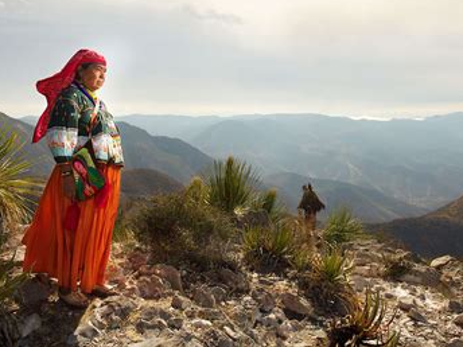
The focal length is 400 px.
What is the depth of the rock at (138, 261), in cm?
543.4
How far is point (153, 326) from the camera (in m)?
3.76
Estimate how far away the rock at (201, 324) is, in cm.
401.2
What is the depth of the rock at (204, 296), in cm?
453.1
